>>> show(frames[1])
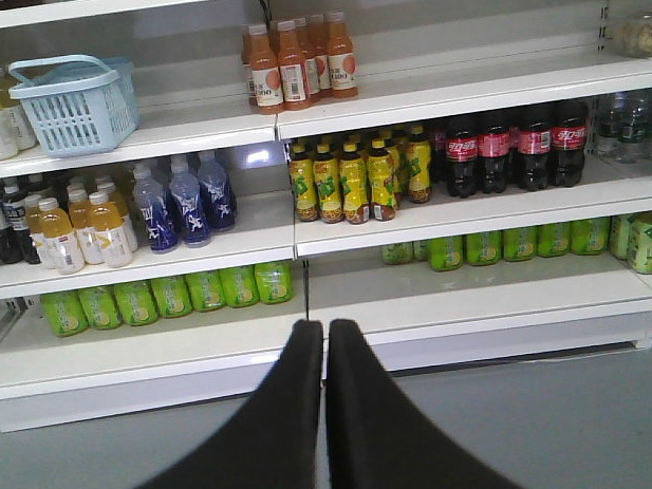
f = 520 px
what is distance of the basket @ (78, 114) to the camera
The depth is 1.06 m.

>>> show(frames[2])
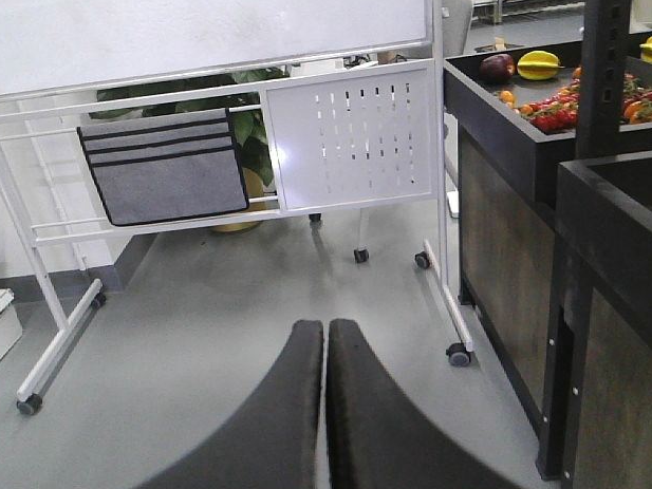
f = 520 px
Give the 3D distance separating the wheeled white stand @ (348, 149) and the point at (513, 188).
It comes to 0.50 m.

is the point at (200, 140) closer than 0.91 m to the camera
No.

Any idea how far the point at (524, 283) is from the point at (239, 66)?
That's roughly 0.85 m.

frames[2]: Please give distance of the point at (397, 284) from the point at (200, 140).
roughly 0.84 m

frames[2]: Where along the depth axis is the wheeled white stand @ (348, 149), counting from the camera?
I'd say 1.43 m.

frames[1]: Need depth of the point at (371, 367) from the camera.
Estimated at 0.10 m.

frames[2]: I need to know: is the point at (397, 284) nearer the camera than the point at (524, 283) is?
No.

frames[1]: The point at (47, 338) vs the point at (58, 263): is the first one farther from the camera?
Yes.

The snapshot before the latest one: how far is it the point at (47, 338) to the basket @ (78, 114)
roughly 0.75 m

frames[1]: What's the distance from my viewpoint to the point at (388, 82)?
Maybe 1.40 m.

